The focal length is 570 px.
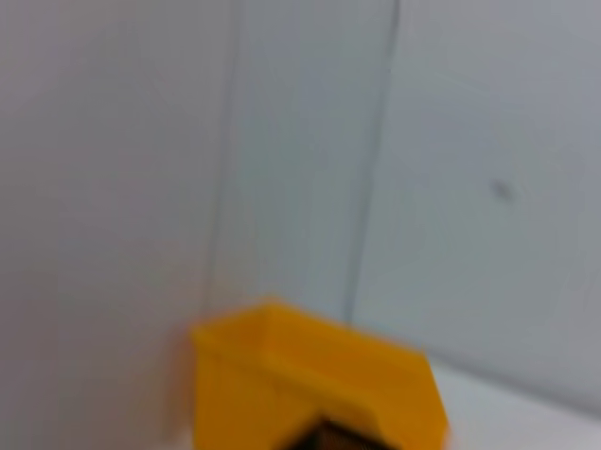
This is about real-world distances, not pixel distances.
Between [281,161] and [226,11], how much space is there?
193mm

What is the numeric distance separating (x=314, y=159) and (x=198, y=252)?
24.7 cm

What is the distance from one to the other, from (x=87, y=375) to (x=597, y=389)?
0.692m

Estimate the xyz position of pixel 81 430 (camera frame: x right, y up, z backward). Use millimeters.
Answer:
(-173, -163, -459)

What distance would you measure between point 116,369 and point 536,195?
60.6 centimetres

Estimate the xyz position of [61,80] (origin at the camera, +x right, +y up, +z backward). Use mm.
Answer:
(-154, 94, -375)

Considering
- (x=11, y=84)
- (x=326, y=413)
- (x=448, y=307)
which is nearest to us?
(x=11, y=84)

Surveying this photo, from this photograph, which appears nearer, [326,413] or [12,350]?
[12,350]

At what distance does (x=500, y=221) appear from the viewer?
83.8 cm

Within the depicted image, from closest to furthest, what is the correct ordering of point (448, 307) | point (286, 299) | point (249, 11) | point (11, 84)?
point (11, 84)
point (249, 11)
point (286, 299)
point (448, 307)

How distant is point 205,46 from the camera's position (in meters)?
0.494

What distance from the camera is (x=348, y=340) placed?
0.592 meters

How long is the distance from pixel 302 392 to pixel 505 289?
0.475 m

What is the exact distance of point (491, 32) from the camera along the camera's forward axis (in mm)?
805

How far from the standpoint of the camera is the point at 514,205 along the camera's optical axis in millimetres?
827

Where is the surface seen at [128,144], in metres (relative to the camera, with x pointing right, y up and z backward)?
(-0.131, 0.061, -0.438)

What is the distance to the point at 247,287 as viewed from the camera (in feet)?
2.136

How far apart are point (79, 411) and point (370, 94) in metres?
0.600

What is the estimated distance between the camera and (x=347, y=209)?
88.1 cm

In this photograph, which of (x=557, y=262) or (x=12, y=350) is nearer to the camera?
(x=12, y=350)

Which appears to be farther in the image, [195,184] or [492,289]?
[492,289]

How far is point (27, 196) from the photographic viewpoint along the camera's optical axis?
0.371 meters

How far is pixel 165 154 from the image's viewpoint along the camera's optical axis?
478mm
